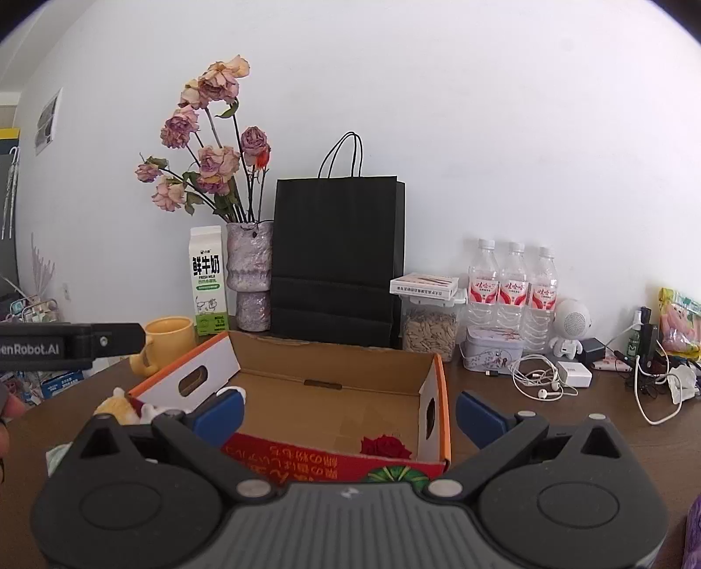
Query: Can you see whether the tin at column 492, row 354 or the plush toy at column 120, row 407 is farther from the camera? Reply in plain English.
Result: I think the tin.
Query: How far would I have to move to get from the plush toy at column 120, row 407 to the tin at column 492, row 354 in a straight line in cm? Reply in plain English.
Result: Best guess: 54.8 cm.
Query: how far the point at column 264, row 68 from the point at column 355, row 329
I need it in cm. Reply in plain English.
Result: Approximately 70.1 cm.
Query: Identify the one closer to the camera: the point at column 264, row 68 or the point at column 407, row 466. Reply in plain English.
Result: The point at column 407, row 466 is nearer the lens.
